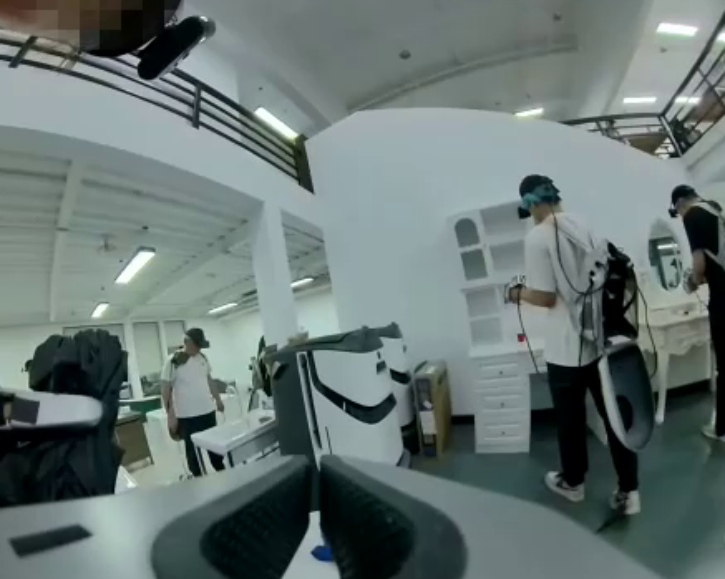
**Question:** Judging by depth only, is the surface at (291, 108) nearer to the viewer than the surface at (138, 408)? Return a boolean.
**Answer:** False

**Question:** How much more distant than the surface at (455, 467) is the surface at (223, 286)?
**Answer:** 3.17 meters

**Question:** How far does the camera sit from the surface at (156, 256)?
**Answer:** 2.64 meters

